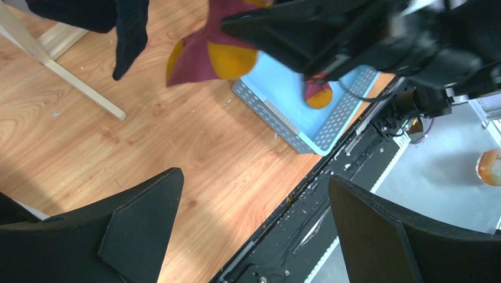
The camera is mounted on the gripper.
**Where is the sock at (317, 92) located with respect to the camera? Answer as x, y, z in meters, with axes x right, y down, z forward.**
(0.132, -0.108, 0.537)

